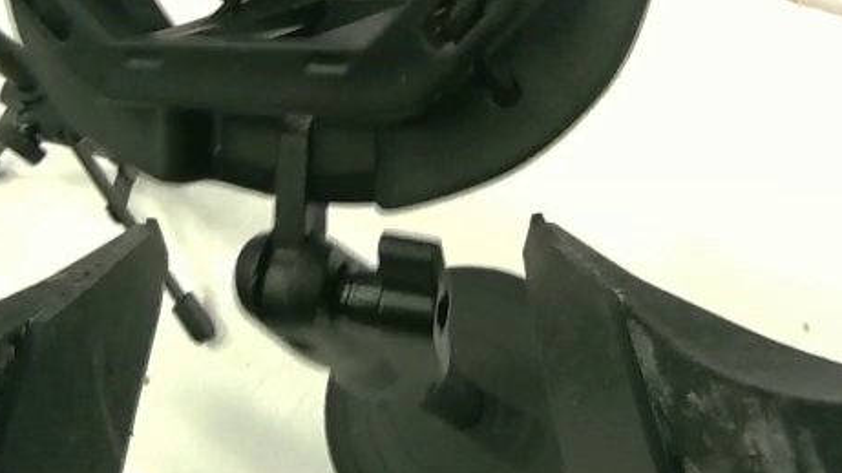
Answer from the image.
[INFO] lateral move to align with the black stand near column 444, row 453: 3.2 centimetres right.
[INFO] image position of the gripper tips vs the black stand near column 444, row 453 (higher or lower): Higher.
